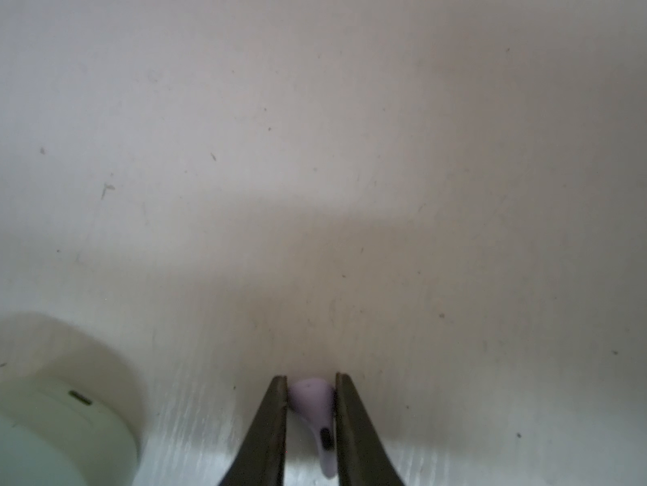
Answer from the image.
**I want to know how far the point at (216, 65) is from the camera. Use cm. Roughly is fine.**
around 10cm

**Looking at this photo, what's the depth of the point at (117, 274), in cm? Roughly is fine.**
around 10cm

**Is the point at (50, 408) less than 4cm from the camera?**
no

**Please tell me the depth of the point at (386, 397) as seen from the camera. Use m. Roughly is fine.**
around 0.10m

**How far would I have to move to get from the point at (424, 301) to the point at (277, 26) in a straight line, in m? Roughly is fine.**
around 0.11m

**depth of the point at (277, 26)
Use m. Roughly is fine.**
around 0.10m

